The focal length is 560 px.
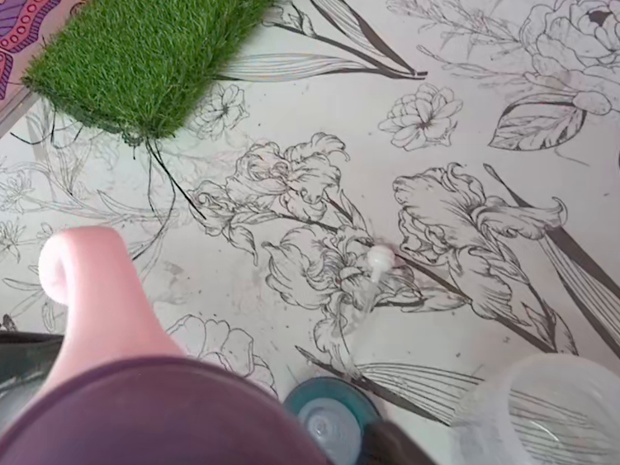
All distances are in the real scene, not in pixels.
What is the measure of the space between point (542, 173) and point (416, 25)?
0.546 feet

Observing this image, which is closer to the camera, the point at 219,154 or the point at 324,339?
the point at 324,339

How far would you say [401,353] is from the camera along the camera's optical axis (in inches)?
17.39

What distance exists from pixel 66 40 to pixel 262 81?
0.233 meters

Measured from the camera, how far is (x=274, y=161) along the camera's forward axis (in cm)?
51.5

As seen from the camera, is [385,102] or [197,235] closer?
[197,235]

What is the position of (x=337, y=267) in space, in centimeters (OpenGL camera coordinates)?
(1.6, -2.3, -47.0)

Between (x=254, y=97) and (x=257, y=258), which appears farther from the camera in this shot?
(x=254, y=97)

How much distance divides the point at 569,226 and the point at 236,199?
236mm

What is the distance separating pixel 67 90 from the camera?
545mm

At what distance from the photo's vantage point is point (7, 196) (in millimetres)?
534

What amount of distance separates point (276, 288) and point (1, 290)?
26.3cm

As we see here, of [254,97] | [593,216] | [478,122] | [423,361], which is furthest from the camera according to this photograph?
[254,97]

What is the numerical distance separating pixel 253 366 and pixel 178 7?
13.33 inches

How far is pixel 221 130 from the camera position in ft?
1.753

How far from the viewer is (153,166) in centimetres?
52.7

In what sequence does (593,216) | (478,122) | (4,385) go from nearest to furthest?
(4,385) → (593,216) → (478,122)

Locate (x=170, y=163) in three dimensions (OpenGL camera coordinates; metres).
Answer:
(-0.132, 0.060, -0.527)

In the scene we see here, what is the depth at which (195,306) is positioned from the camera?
0.467 metres

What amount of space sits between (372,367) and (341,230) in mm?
98

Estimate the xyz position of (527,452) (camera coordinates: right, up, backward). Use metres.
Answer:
(0.082, -0.082, -0.289)

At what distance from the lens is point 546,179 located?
0.482 metres

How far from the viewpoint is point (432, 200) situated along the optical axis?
48.4cm
